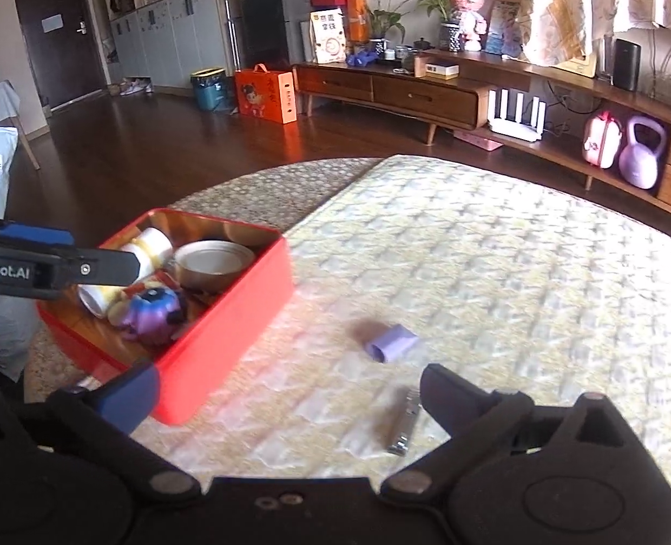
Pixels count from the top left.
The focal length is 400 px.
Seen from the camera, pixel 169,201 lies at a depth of 167.8 centimetres.
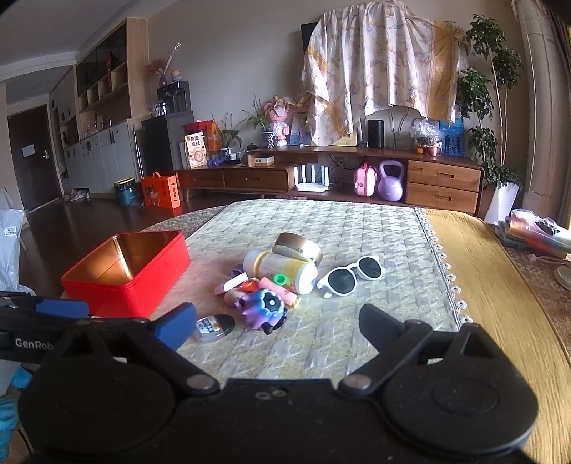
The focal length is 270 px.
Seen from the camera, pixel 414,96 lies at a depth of 139.3 centimetres.
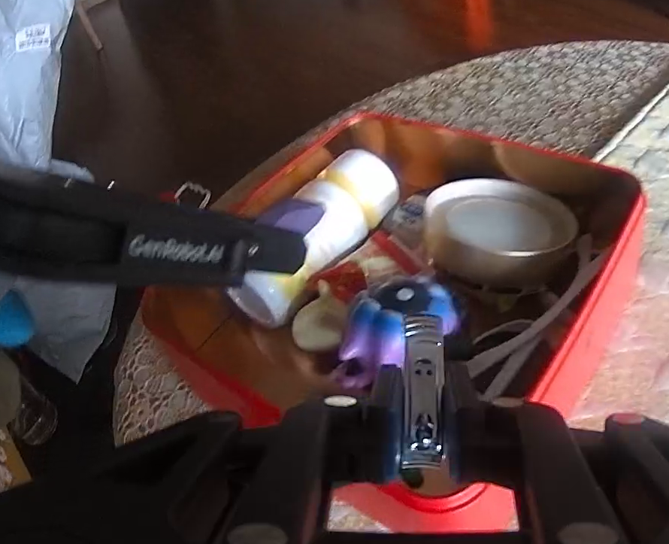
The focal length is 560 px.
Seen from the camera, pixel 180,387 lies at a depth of 30.2 centimetres.
